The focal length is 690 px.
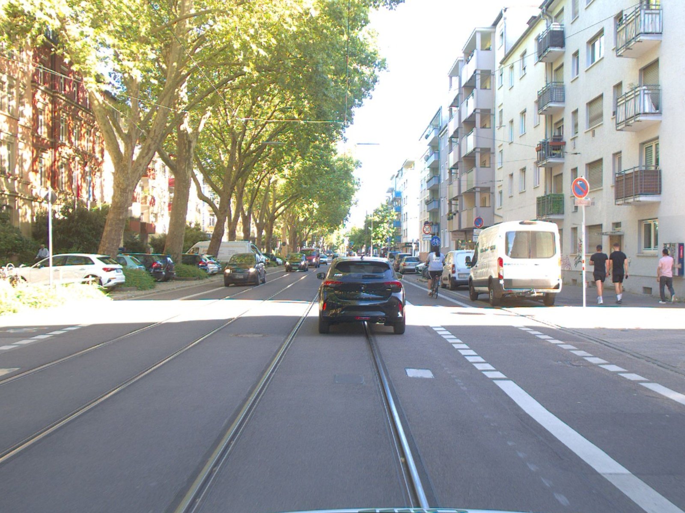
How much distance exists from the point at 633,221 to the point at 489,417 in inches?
862

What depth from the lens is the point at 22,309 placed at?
1831 cm

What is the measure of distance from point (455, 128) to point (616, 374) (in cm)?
5199

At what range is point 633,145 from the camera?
85.8ft

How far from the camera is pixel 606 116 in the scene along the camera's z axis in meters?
28.9

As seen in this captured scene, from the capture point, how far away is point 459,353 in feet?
36.2

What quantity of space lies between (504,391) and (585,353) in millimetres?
3609

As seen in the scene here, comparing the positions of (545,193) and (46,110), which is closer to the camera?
(545,193)

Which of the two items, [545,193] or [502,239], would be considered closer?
[502,239]

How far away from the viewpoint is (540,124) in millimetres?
38084

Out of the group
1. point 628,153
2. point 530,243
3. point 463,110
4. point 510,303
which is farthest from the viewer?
point 463,110

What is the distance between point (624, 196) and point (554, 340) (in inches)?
565

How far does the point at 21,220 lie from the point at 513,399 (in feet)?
148

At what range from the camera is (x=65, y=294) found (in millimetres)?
21179

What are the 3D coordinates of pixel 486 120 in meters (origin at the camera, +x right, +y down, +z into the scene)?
(11.35, -10.22, 53.97)

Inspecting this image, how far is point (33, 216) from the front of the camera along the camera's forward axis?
47.8 meters

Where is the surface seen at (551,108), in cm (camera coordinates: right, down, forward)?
(1077, -727, 3514)

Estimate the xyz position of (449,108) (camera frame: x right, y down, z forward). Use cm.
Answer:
(994, -1308, 6370)

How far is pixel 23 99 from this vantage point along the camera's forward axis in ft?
152

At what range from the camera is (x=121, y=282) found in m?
26.4

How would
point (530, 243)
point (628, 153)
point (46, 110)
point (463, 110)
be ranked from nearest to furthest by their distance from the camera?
point (530, 243) < point (628, 153) < point (46, 110) < point (463, 110)

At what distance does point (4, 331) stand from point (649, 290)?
21048mm

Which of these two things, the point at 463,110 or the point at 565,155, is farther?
the point at 463,110
